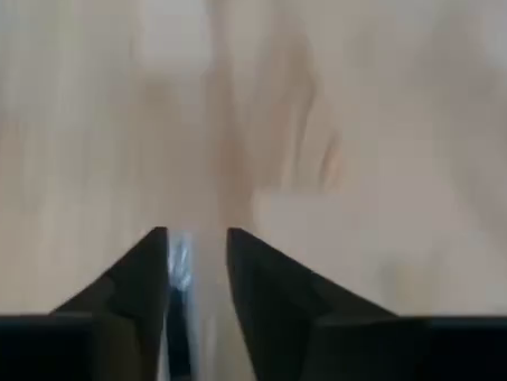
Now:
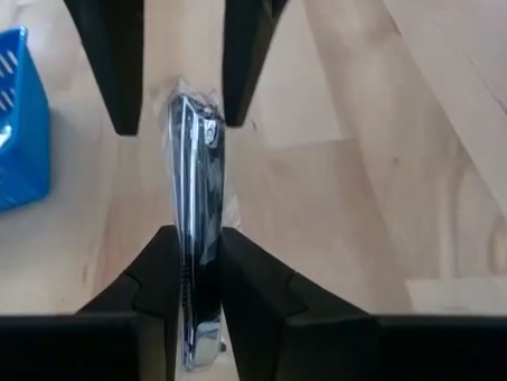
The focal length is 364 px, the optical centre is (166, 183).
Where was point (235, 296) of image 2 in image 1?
on the gripper
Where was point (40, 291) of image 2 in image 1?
out of view
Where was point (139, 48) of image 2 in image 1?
moved
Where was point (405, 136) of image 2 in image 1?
[269, 65]
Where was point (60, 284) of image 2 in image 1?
out of view
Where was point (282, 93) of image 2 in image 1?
[162, 19]
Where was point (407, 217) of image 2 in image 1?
[261, 137]
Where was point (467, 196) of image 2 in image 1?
[312, 119]
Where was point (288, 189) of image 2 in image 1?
[155, 110]
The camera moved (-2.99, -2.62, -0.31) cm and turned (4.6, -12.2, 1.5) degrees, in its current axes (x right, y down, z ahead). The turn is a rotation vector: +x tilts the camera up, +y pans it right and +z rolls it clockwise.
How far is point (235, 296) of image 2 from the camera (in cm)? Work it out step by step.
Same point in image 1: it moves with the camera, so can't triangulate
Depth ~ 8.1 cm
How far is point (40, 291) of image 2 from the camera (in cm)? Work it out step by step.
Same point in image 1: out of view, so can't triangulate
Depth ~ 19.2 cm
